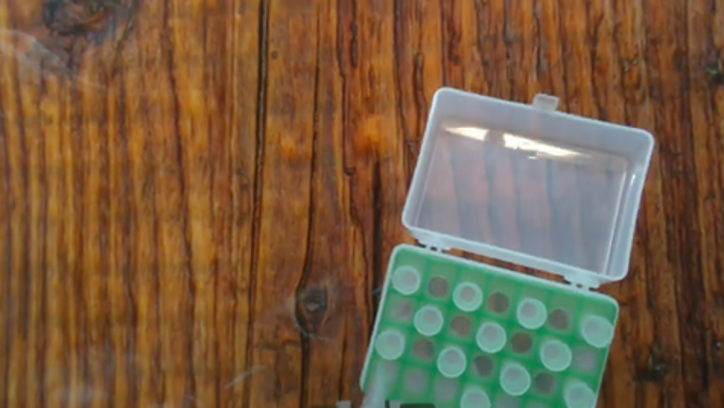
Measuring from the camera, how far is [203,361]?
0.531 meters

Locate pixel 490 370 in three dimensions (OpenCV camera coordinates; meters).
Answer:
(0.069, 0.089, 0.364)

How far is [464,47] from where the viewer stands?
51.3 cm

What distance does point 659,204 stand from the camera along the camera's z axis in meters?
0.487

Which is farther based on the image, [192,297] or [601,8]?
[192,297]

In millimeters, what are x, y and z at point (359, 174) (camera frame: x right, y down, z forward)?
(-2, -22, 520)

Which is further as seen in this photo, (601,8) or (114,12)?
(114,12)

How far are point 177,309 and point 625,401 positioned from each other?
1.118 ft

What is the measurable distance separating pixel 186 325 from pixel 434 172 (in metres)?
0.224

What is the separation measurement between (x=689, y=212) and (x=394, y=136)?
0.218 metres

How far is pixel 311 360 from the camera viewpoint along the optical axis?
518 mm

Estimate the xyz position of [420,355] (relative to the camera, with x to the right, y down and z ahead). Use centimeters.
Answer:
(3.2, 8.2, 36.9)

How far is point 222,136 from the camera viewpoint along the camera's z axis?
53.7 cm

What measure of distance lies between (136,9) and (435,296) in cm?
34.9

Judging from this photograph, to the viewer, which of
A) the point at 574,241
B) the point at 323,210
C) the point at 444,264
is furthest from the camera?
the point at 323,210

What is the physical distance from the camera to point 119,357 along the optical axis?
1.775 feet

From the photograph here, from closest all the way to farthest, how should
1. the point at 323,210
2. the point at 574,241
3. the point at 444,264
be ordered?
the point at 444,264 → the point at 574,241 → the point at 323,210

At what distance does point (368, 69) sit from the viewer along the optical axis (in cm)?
52.3

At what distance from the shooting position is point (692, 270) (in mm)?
481

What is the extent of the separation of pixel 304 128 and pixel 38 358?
0.278m

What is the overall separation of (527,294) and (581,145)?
0.501ft

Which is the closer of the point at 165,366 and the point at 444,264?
the point at 444,264

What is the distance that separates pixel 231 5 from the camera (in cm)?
54.2
